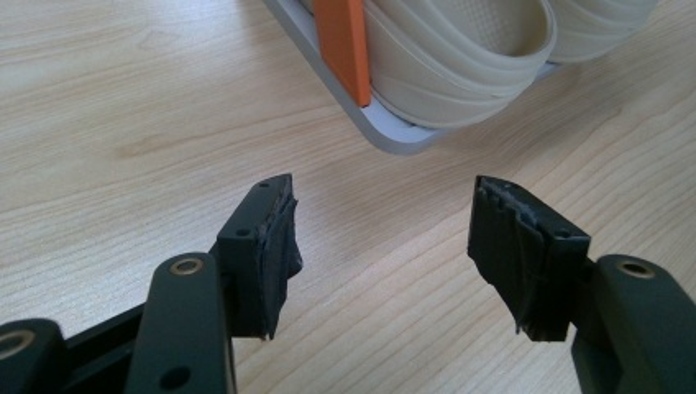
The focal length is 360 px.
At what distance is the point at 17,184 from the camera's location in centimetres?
14.2

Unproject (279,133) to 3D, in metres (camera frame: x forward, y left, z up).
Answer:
(0.180, 0.035, 0.032)

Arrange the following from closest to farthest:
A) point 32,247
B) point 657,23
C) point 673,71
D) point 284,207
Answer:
point 284,207
point 32,247
point 673,71
point 657,23

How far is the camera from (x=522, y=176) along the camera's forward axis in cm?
20.9

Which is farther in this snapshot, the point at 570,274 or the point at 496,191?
the point at 496,191

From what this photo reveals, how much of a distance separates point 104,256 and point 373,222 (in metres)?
0.114

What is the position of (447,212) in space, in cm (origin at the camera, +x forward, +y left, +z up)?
(18.6, -5.2, -0.8)

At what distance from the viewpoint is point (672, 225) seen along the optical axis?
22.3cm

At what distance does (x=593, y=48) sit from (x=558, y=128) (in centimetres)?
5.2

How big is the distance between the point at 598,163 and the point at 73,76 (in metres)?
0.300

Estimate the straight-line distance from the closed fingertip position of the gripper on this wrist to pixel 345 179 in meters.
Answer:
0.069

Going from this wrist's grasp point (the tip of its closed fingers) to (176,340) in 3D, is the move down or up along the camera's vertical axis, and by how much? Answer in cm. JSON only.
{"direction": "down", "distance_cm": 1.9}

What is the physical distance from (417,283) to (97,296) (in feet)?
0.431

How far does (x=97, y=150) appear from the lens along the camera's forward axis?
15.5 cm

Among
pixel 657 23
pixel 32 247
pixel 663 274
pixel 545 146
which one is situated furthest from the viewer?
pixel 657 23

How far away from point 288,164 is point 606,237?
187 mm

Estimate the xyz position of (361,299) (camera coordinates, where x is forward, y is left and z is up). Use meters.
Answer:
(0.157, -0.006, -0.045)

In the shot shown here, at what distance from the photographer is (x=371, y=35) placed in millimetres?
169

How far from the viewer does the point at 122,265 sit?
0.140m

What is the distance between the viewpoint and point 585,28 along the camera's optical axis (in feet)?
0.687

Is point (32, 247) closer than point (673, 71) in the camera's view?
Yes

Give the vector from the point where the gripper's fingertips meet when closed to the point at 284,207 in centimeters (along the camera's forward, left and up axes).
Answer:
(-2.0, 2.6, -0.1)

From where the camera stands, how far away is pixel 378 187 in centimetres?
18.2

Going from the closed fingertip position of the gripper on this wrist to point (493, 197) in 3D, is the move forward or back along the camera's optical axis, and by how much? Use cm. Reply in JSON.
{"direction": "back", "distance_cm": 2.0}

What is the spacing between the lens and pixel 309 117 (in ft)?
0.618

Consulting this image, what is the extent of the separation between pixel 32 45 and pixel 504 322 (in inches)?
10.22

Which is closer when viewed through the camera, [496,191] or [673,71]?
[496,191]
